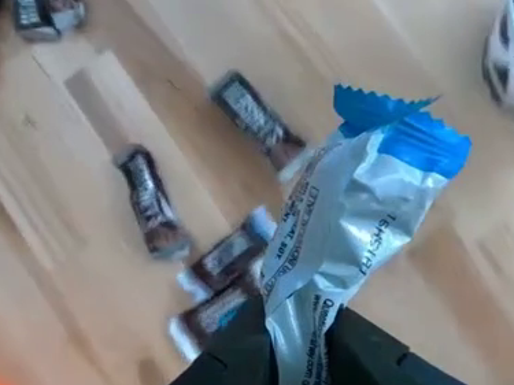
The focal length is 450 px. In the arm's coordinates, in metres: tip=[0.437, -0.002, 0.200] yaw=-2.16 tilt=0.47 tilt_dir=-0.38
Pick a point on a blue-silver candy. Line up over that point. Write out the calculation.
Blue-silver candy: pixel (361, 226)
Going straight down, the gripper lands at: (302, 294)
Gap right in the picture ≈ 0.012 m
Gap up in the picture ≈ 0.019 m
Picture right, in the arm's axes = (cos(yaw), sin(yaw)) = (cos(-2.16), sin(-2.16)) = (-0.556, -0.831)
Picture up, in the arm's axes = (-sin(yaw), cos(yaw)) = (0.831, -0.556)
Move = gap right × picture right + gap up × picture up = 0.012 × (-0.556, -0.831) + 0.019 × (0.831, -0.556) = (0.009, -0.021) m
Target = tip + move = (0.437, -0.002) + (0.009, -0.021) = (0.446, -0.023) m
Distance to move = √(0.009² + (-0.021)²) = 0.023 m
Lined up before moving (within 0.02 m)? 0.023 ≥ 0.02, so no
